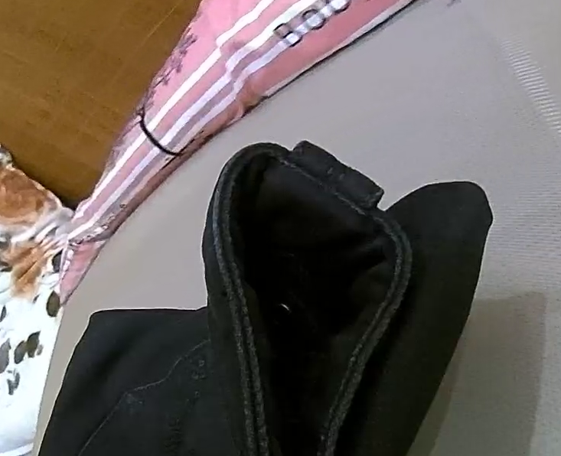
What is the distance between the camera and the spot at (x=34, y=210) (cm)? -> Estimated at 81.9 centimeters.
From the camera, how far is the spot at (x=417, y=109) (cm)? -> 27.4 centimeters.
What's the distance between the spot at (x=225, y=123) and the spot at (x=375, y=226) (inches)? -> approx 14.8 inches
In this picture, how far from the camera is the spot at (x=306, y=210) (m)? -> It's roughly 0.123 meters from the lens.
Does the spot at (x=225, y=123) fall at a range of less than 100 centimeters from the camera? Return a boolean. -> True
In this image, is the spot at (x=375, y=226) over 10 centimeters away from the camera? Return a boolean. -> True
